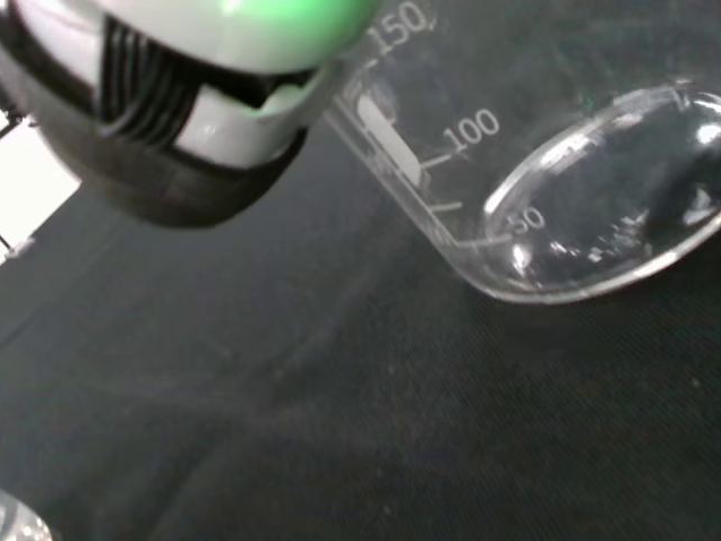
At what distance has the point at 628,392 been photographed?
4.12 inches

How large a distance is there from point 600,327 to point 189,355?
13.2 cm

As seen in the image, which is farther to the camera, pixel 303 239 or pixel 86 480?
pixel 303 239

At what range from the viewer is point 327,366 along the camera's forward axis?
0.525 feet

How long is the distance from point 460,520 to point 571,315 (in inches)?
1.64

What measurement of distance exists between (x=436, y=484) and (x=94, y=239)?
1.149ft

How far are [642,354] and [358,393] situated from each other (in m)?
0.06

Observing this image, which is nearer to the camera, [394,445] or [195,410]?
[394,445]

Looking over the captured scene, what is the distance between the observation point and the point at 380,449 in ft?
0.42

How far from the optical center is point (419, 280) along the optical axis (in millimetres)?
164

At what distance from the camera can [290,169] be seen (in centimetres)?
28.7

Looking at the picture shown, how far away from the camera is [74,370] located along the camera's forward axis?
0.26m

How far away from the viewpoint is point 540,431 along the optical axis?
109 mm

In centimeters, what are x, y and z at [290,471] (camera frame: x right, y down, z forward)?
(-1.4, 4.1, 14.0)

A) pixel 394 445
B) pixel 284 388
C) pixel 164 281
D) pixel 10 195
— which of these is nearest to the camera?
pixel 394 445

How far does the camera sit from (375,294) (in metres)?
0.17

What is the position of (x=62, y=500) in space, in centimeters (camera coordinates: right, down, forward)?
(-8.1, 6.3, 19.0)
